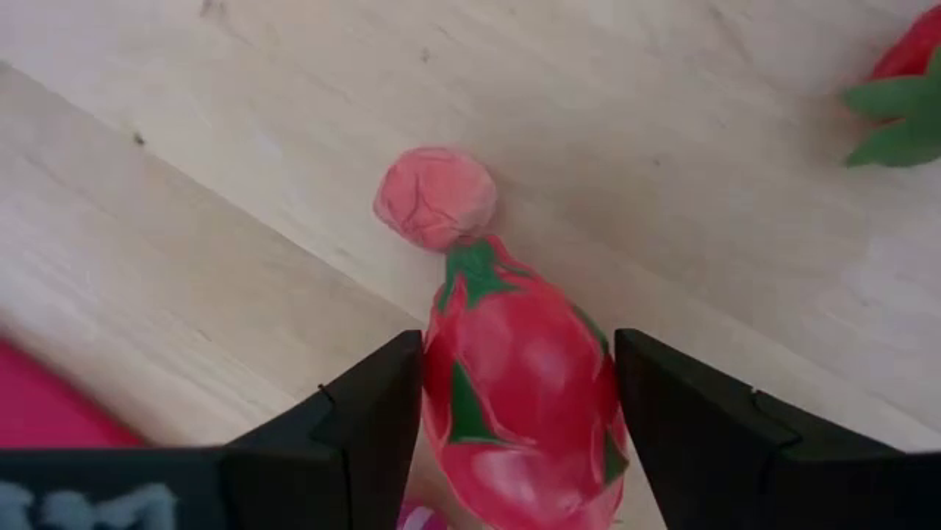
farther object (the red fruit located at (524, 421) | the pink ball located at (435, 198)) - The pink ball
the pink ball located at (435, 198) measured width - 0.03 m
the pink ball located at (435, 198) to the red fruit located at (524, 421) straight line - 0.05 m
